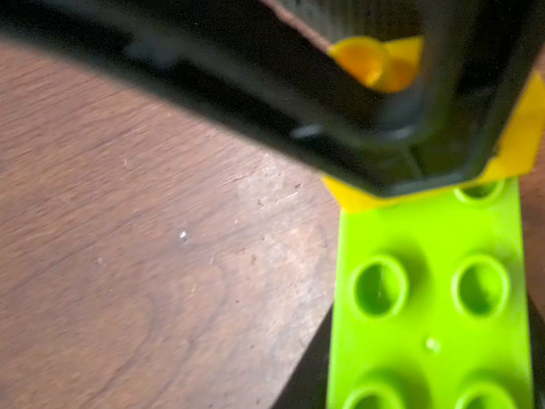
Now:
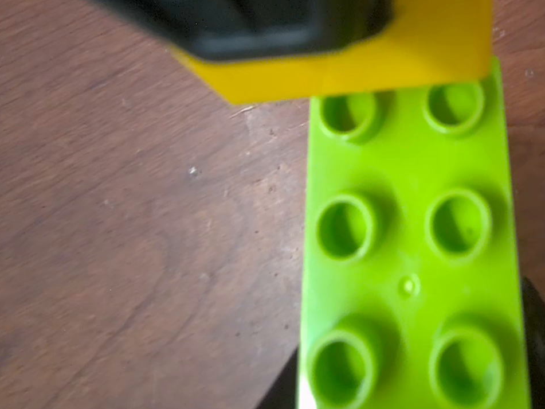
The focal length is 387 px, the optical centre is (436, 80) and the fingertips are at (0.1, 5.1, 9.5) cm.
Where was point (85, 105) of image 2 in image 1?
[90, 162]
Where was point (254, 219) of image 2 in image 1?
[236, 289]
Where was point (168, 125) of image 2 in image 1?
[164, 188]
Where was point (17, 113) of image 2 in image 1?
[27, 166]
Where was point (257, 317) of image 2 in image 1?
[230, 389]
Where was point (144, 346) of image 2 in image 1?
out of view
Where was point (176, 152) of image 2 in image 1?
[169, 216]
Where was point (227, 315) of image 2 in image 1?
[202, 385]
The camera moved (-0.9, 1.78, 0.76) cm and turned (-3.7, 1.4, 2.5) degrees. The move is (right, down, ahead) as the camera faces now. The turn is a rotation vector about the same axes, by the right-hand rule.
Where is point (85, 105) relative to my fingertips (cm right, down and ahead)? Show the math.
Same point in image 1: (90, 162)
Lens distortion: small
Corrected for the turn = (90, 162) rotated by (3.7, -1.4, -2.5) degrees = (81, 153)
Parallax in y = 153 - 105 = 48 px
Pixels from centre = 153 - 80 = 73 px
Depth = (focal length × move down - pixels from centre × move ahead) / parallax = (387 × 1.78 - 73 × 0.76) / 48 = (688.86 - 55.48) / 48 = 633.38 / 48 = 13.2 cm
Right of the camera = (x - centre x) × depth / focal length = (85 - 436) × 13.2 / 387 = -12.0 cm
Down from the camera = (y - centre y) × depth / focal length = (105 - 80) × 13.2 / 387 = 0.9 cm
Offset = (right, down, depth) - fingertips = (-12.0, 0.9, 13.2) - (0.1, 5.1, 9.5) = (-12.1, -4.2, 3.7) cm
Between the fingers? no
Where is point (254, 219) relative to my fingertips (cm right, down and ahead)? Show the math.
Same point in image 1: (236, 289)
Lens distortion: small, but non-square pixels can throw off triangulation
Depth ≈ 12.3 cm
Right of the camera ≈ -5.8 cm
Down from the camera ≈ 4.1 cm
Offset = (right, down, depth) - fingertips = (-5.8, 4.1, 12.3) - (0.1, 5.1, 9.5) = (-5.9, -1.0, 2.8) cm
Between the fingers? no
